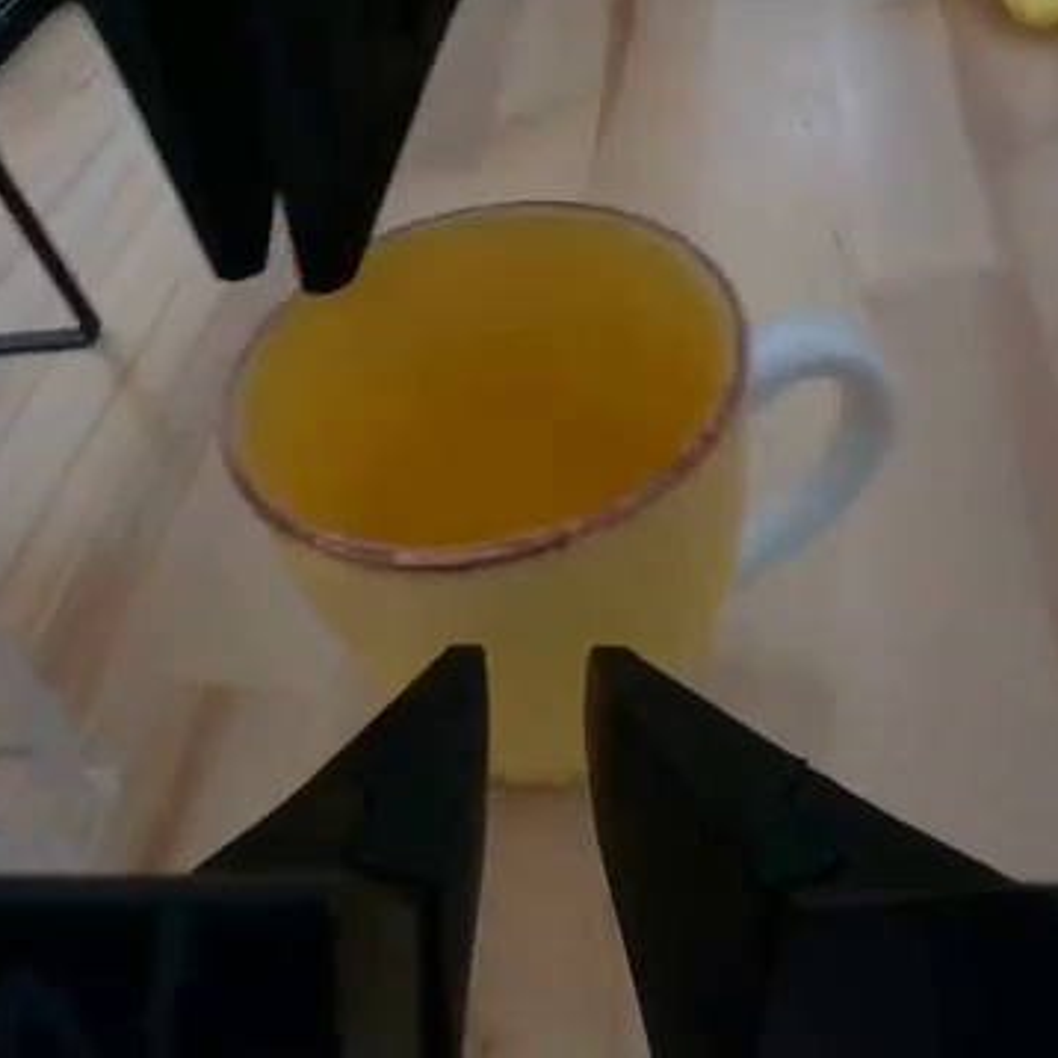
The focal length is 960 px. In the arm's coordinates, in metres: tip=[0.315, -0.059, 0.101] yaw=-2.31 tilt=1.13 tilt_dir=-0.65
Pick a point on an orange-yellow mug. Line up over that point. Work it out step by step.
Orange-yellow mug: pixel (489, 421)
Going straight down, the gripper lands at: (619, 1013)
Error right in the picture ≈ -0.012 m
Error up in the picture ≈ 0.087 m
Picture right, in the arm's axes = (cos(yaw), sin(yaw)) = (cos(-2.31), sin(-2.31)) = (-0.674, -0.739)
Picture up, in the arm's axes = (-sin(yaw), cos(yaw)) = (0.739, -0.674)
Move = error right × picture right + error up × picture up = -0.012 × (-0.674, -0.739) + 0.087 × (0.739, -0.674) = (0.072, -0.050) m
New position = tip + move = (0.315, -0.059) + (0.072, -0.050) = (0.387, -0.109) m
Length of the move = √(0.072² + (-0.050)²) = 0.088 m
Lined up before the move (within 0.02 m)? 0.088 ≥ 0.02, so no
